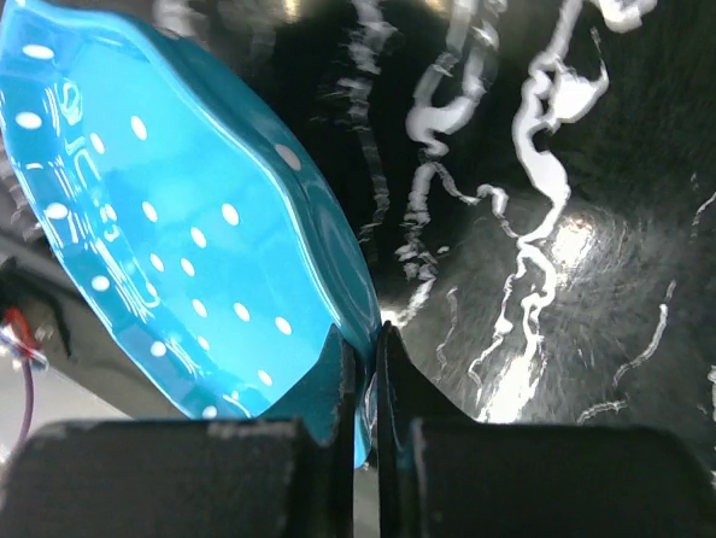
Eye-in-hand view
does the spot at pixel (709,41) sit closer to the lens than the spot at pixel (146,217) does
yes
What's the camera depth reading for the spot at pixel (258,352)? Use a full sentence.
The distance between the lens and the spot at pixel (258,352) is 20.6 cm.
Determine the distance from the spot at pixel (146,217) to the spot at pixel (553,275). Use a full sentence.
A string stretched from the spot at pixel (146,217) to the spot at pixel (553,275) would measure 17.4 cm.
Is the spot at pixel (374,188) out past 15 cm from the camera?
yes
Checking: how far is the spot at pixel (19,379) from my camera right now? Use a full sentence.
The spot at pixel (19,379) is at a depth of 56.3 cm.
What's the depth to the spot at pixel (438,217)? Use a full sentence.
The picture puts the spot at pixel (438,217) at a depth of 19.7 cm.
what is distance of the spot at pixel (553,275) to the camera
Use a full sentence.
Along the camera's viewing axis, the spot at pixel (553,275) is 18.4 cm out.
